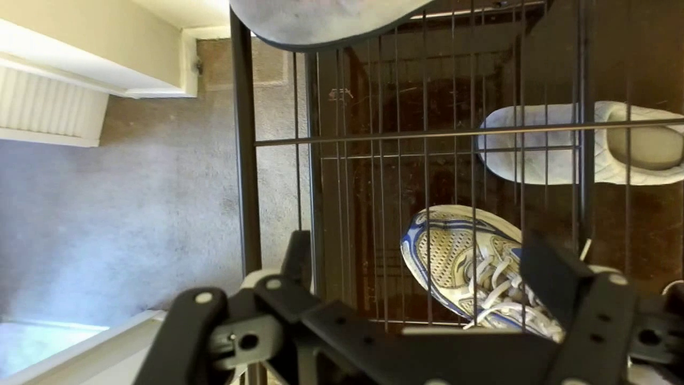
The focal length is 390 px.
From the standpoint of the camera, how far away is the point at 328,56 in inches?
22.80

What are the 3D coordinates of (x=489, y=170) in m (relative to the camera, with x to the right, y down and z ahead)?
(0.199, -0.033, 0.542)

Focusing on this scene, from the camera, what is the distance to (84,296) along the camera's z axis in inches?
64.15

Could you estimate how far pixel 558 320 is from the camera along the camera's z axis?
13.3 centimetres

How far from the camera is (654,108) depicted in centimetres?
49.5

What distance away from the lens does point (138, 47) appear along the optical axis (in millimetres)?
1178

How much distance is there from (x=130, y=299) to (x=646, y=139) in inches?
67.90

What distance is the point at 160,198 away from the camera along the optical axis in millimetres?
1531

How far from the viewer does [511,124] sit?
0.488 metres

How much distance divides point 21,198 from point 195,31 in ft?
3.509

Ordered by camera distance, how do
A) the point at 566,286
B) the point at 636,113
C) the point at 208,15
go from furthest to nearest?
the point at 208,15
the point at 636,113
the point at 566,286

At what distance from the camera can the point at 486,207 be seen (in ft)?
1.810

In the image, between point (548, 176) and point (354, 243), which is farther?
point (354, 243)

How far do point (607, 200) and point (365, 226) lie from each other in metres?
0.323

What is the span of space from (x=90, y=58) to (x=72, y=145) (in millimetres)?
544

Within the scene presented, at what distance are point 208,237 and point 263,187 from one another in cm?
29.7

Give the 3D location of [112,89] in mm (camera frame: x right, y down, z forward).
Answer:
(-834, -379, 1408)

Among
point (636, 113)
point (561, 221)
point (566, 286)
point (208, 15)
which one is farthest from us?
point (208, 15)

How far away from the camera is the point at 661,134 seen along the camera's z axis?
473 mm

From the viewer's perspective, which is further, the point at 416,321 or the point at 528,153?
the point at 416,321

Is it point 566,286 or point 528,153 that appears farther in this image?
point 528,153

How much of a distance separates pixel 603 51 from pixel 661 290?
31.6 centimetres

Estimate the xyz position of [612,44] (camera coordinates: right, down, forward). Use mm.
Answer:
(344, -195, 506)
